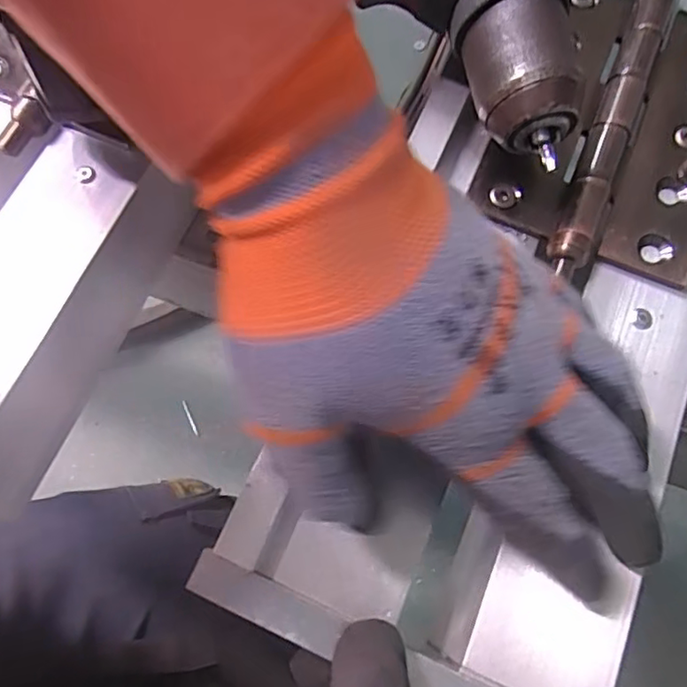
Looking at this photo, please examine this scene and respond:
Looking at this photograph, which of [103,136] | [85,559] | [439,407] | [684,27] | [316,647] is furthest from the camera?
[85,559]

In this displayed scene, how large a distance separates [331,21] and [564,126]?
5.35 inches

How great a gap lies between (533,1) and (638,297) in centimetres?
12.6

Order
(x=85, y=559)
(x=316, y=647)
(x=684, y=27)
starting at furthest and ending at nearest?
(x=85, y=559), (x=684, y=27), (x=316, y=647)

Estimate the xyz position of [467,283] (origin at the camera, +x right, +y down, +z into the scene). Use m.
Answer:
(0.034, -0.016, 0.168)

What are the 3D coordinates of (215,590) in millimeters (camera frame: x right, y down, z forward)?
(-46, 88, 209)

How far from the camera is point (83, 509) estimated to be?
0.45 m

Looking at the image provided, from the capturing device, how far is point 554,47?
23.2cm

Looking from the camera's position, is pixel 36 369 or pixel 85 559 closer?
pixel 36 369

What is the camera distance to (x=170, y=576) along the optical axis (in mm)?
418

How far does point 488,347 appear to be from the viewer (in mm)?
166

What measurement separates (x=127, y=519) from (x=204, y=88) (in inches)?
15.22

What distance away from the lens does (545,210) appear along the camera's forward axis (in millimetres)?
271

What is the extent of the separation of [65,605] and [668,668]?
0.71 meters

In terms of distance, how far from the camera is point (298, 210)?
0.483 ft

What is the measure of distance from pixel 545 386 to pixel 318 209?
85mm

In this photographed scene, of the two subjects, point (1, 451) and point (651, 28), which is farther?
point (651, 28)

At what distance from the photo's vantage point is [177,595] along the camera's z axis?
1.350 ft

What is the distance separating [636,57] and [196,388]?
25.09 inches

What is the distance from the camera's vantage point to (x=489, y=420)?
6.57 inches

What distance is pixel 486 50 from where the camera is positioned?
24.5 cm

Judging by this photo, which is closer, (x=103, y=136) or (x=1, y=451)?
(x=1, y=451)

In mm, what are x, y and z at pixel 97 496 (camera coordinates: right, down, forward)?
(-194, 120, 458)
